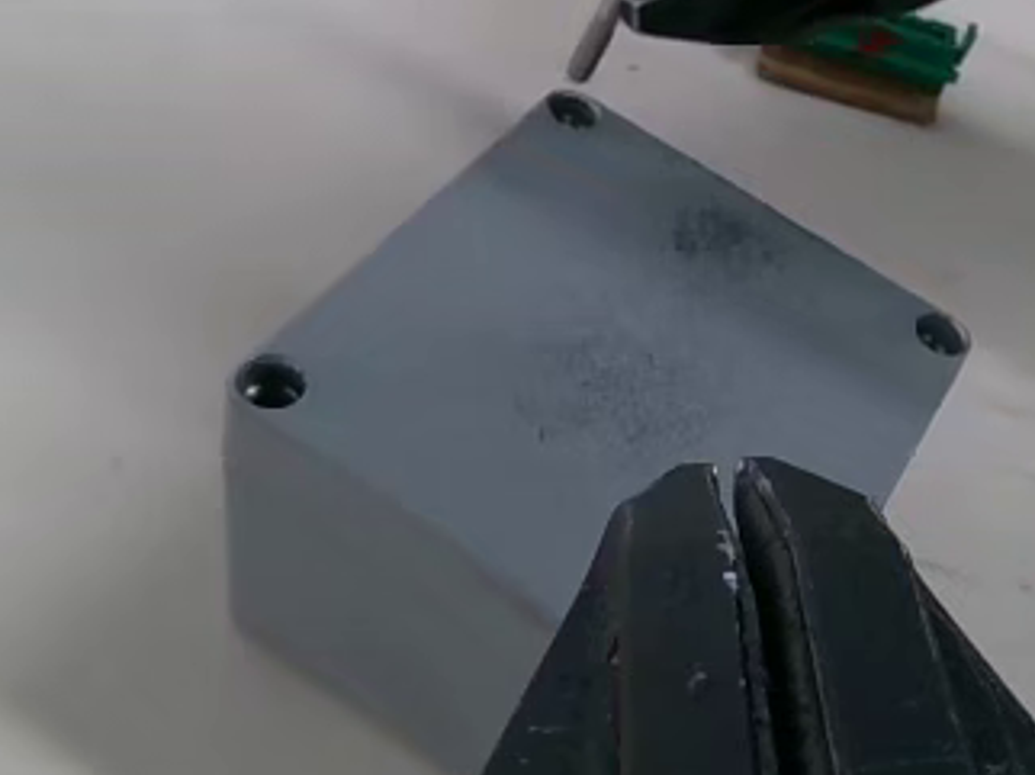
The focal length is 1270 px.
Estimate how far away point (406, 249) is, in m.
0.155
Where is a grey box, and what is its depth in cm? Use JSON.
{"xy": [589, 316], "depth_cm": 15.7}
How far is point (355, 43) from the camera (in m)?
0.256
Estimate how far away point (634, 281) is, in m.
0.162
